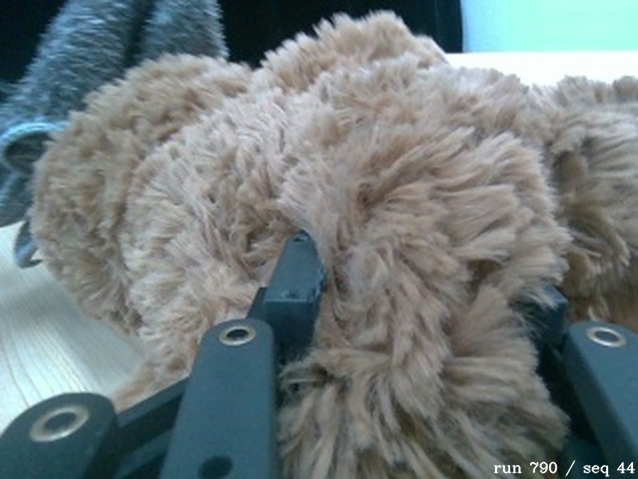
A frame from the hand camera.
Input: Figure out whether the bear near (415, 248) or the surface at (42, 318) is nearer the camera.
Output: the bear near (415, 248)
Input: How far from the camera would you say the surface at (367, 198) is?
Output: about 0.081 metres
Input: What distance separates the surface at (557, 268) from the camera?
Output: about 0.073 metres
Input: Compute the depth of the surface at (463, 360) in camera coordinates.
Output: about 0.070 metres
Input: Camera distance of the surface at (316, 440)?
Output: about 0.066 metres
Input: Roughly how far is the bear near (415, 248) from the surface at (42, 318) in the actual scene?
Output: about 0.276 metres
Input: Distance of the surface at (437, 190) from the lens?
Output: about 0.079 metres
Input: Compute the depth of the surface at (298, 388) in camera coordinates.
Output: about 0.072 metres
